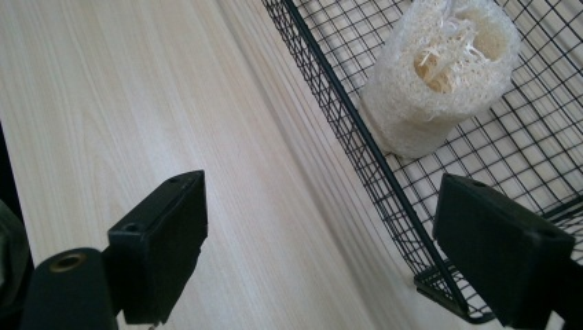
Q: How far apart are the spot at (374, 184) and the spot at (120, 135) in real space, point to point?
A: 200 millimeters
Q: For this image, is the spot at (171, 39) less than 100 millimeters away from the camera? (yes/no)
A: no
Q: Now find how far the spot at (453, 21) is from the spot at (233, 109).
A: 155 millimeters
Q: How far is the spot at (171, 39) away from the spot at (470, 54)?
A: 226 millimeters
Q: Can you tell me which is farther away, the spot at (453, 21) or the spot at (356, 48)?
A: the spot at (356, 48)
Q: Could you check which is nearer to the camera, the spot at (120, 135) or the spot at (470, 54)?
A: the spot at (470, 54)
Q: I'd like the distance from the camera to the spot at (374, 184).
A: 208 millimeters
